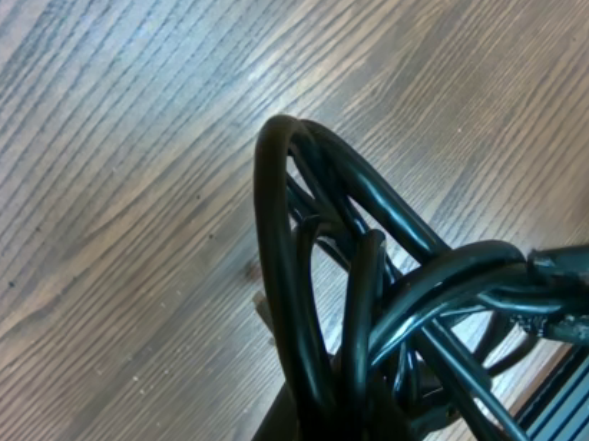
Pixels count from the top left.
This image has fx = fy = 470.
lens-to-spot at (371, 189) distance ... 9.8 cm
measured depth of the spot at (262, 2) ... 29.8 cm
distance from camera to the spot at (346, 106) ... 32.0 cm
the spot at (40, 186) depth ... 29.1 cm
estimated 3D distance, the spot at (539, 345) to the spot at (262, 2) ... 35.6 cm
sensor-to-spot at (422, 15) distance ... 31.9 cm
camera range to the spot at (497, 116) ... 34.4 cm
